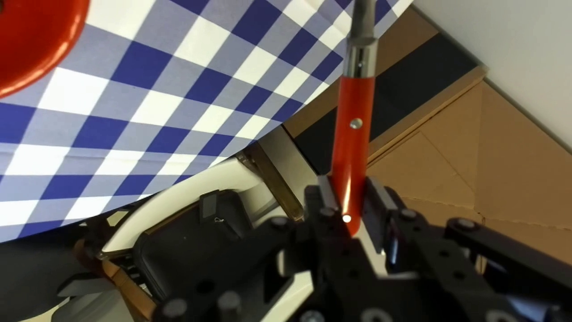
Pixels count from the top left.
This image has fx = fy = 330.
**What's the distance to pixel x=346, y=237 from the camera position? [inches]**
It's 4.2 inches away.

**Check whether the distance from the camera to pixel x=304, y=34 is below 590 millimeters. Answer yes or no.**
yes

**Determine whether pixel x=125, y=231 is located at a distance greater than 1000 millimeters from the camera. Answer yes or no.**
no

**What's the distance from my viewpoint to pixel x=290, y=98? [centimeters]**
I'd say 46.0 centimeters.

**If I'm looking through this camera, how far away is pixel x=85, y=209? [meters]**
That's 0.415 meters.

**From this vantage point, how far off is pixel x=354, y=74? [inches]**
Close to 5.6 inches.

